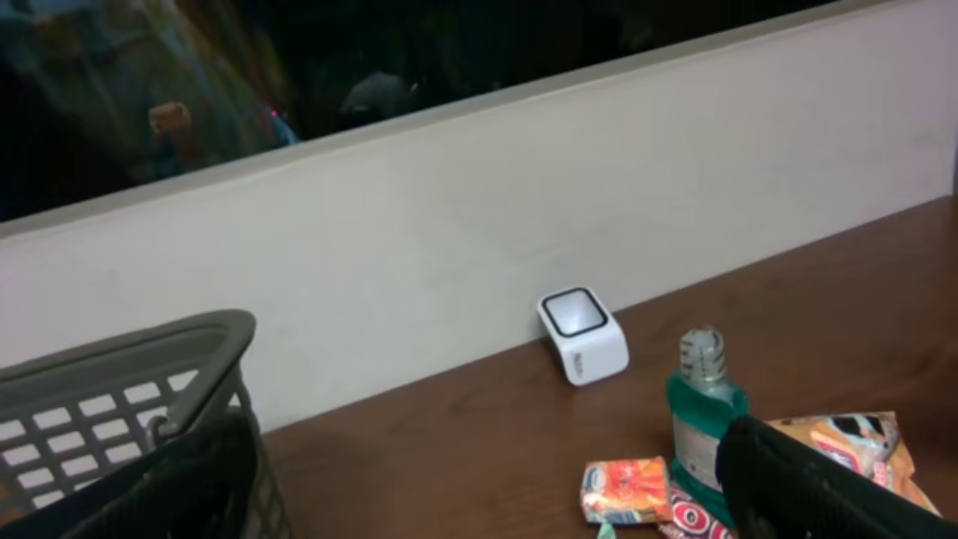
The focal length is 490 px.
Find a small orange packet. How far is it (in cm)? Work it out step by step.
Position in the image: (623, 496)
Opposite edges: (580, 495), (668, 489)
Size in pixels = √((668 - 580)² + (495 - 489)²) = 88 px
True size ≈ 7.3 cm
Distance from the camera = focal length · true size / size in pixels = 490 · 7.3 / 88 = 40.6 cm
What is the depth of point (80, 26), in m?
0.576
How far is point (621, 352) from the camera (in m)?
0.634
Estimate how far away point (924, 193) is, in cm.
88.2
